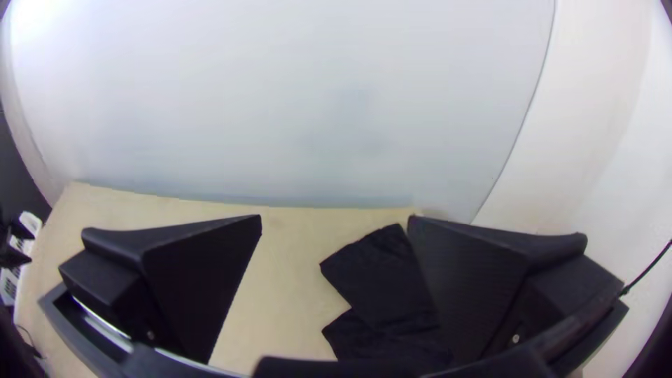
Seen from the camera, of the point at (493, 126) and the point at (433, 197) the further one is the point at (433, 197).
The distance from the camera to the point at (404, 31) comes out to 343 mm.
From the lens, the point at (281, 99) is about 411 mm away.
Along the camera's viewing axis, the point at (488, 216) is 727 mm out.
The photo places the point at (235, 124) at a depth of 434 mm.
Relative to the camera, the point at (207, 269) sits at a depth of 63 mm.
